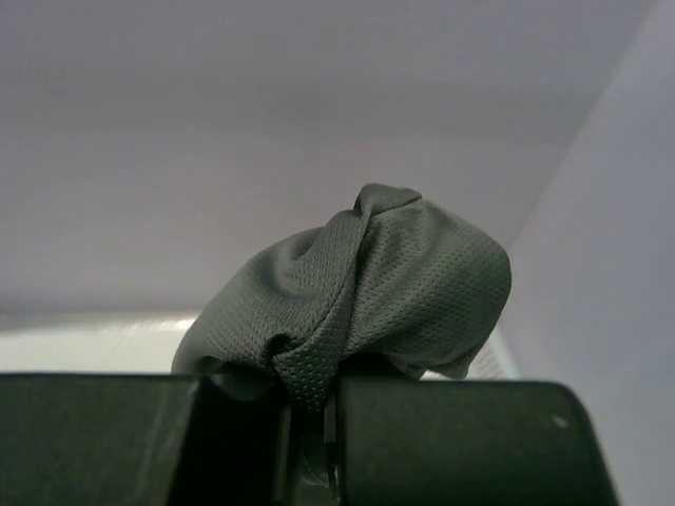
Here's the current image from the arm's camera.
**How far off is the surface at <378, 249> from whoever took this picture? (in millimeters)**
100 mm from the camera.

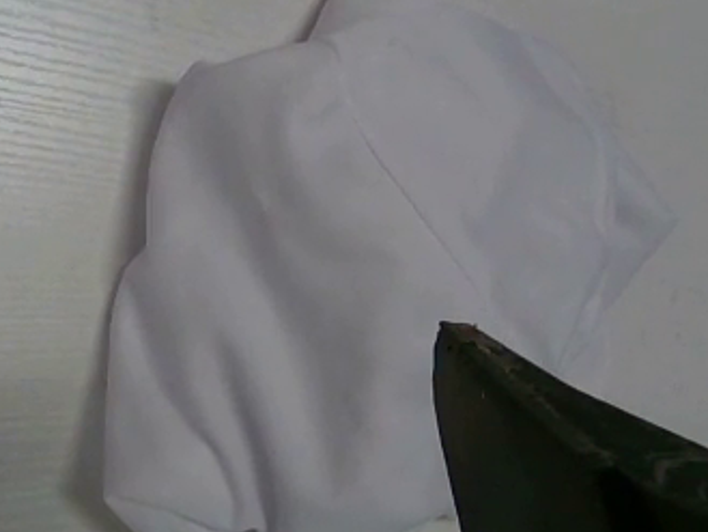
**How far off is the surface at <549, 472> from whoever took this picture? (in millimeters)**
100 mm from the camera.

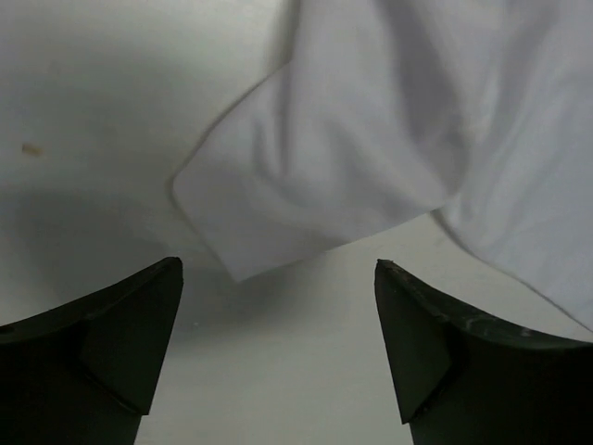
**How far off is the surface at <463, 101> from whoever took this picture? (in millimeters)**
169 mm from the camera.

